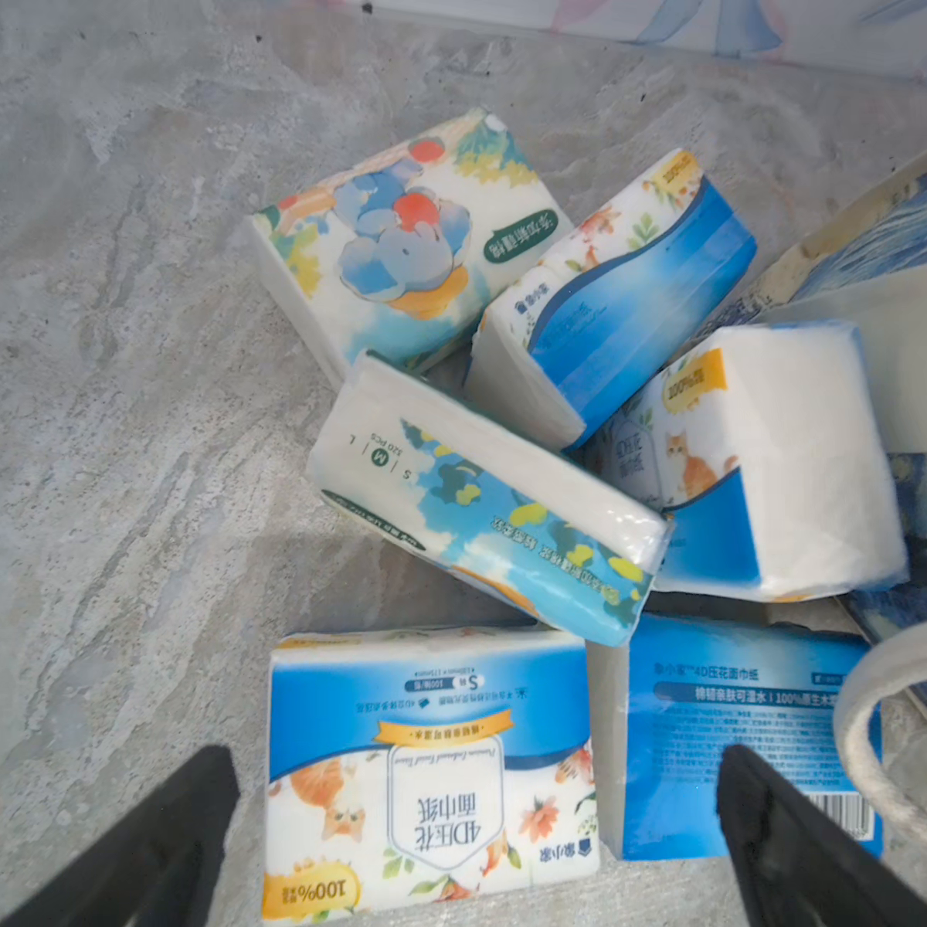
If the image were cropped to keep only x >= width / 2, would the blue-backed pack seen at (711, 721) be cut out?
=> no
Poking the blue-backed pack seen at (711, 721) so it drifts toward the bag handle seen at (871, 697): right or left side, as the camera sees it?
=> left
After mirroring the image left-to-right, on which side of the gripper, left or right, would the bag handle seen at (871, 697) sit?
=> left
